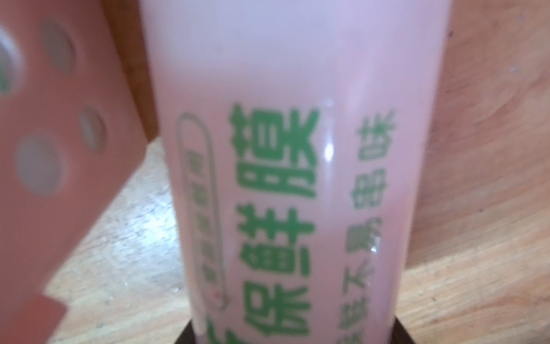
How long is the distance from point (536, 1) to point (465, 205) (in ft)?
0.192

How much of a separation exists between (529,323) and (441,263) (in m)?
0.055

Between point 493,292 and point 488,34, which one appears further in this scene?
point 493,292

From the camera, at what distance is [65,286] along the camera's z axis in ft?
0.363

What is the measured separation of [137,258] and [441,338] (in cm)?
12.3

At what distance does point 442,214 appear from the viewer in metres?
0.097

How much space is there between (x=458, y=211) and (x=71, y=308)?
14.0cm

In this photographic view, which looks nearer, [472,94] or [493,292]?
[472,94]

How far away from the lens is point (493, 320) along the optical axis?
0.117 metres

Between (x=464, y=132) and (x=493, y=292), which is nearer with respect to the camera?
(x=464, y=132)

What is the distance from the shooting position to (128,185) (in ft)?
0.306

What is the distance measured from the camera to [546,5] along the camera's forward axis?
0.231ft

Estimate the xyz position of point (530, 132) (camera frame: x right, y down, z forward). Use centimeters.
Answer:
(7.9, -1.1, 8.4)

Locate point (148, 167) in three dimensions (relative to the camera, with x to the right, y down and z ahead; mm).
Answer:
(-36, -2, 91)

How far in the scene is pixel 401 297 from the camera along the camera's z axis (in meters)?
0.113

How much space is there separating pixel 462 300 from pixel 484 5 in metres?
0.099

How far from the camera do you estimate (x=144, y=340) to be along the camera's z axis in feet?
0.403

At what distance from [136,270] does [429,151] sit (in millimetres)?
104

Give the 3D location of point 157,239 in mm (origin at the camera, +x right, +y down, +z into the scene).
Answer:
(-38, 20, 102)

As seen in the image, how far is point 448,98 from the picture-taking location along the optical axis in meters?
0.081

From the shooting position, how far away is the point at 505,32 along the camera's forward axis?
73 mm
